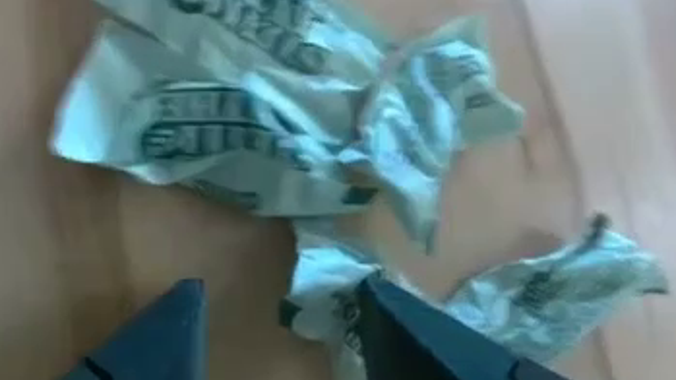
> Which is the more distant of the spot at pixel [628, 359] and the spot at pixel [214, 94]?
The spot at pixel [628, 359] is the more distant one.
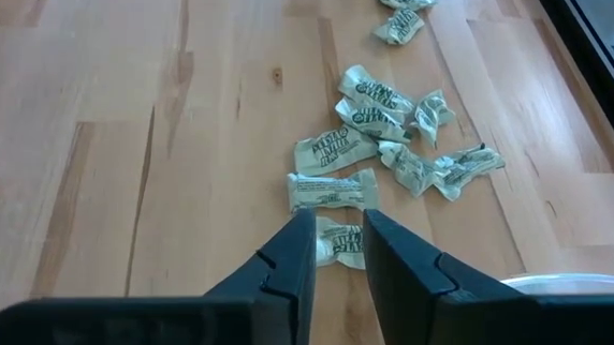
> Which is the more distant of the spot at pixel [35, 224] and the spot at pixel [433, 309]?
The spot at pixel [35, 224] is the more distant one.
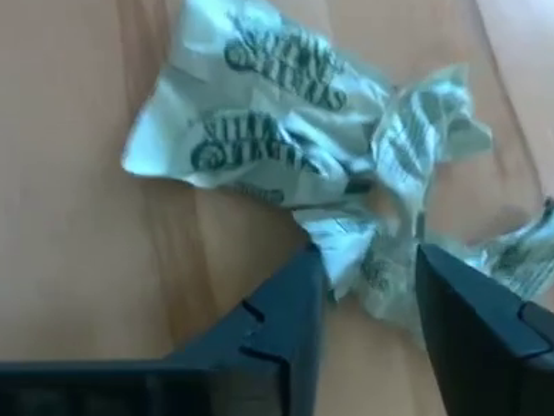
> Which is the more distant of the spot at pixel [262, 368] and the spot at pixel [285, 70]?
The spot at pixel [285, 70] is the more distant one.
